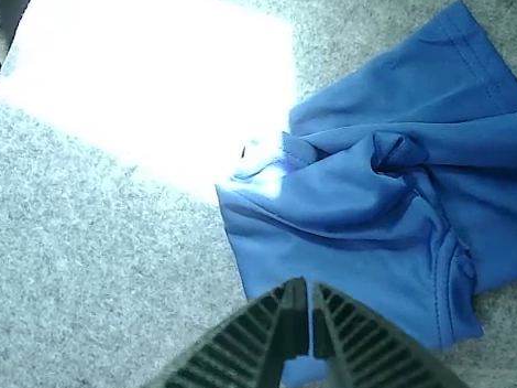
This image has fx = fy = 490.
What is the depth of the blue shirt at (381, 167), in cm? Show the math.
True size ≈ 15.6 cm
Opposite edges: (328, 86), (473, 304)
Apparent size = √((473 − 328)² + (304 − 86)²) = 262 px
Distance = focal length × true size ÷ apparent size = 490 × 15.6 ÷ 262 = 29.2 cm
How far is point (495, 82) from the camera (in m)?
0.29
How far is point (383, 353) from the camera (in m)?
0.10
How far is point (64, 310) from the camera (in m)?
0.34
